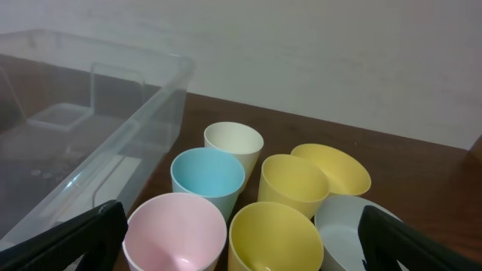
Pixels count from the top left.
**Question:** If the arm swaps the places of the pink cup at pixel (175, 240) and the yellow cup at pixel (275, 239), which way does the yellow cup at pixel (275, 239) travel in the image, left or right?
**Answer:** left

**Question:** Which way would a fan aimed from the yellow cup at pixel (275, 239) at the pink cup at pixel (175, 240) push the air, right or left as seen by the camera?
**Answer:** left

